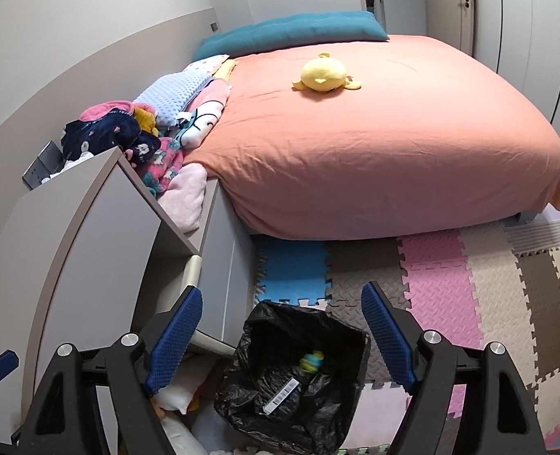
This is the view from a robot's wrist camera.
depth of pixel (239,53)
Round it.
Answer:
roughly 142 cm
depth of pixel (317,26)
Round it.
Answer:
roughly 129 cm
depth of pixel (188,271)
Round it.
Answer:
roughly 54 cm
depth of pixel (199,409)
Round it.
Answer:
roughly 69 cm
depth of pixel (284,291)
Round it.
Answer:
roughly 92 cm
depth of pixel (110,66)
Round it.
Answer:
roughly 73 cm
